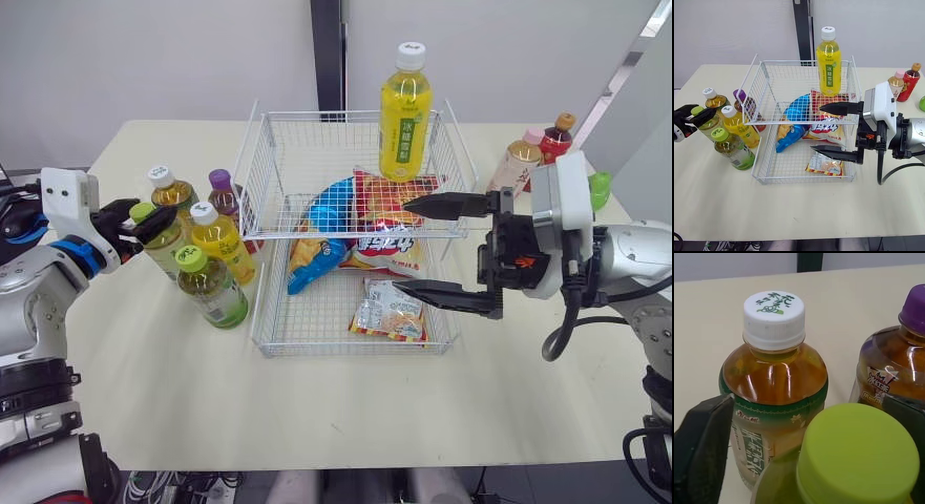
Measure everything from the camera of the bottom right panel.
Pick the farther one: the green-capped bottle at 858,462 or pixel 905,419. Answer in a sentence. In this photo, of the green-capped bottle at 858,462 and pixel 905,419, the more distant one is pixel 905,419.
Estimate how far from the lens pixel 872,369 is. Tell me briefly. Measured from the camera, pixel 872,369 is 15.8 cm away.
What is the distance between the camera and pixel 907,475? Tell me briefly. Pixel 907,475 appears at a camera distance of 6.2 cm.
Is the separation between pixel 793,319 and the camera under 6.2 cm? No
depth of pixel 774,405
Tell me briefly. The distance from the camera to pixel 774,405 is 13.1 cm.
